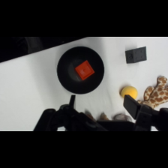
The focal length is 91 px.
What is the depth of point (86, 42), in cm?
37.9
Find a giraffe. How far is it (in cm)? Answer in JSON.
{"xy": [157, 91], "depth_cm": 42.4}
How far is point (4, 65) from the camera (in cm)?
35.5
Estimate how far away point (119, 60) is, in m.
0.413
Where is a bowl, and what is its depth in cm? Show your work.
Location: (68, 58)
Edges: (70, 49), (91, 91)
Apparent size = sqrt((91 - 70)^2 + (91 - 49)^2) = 47 px
Actual size ≈ 17.5 cm
Distance from the camera = focal length * actual size / apparent size = 91 * 17.5 / 47 = 33.9 cm
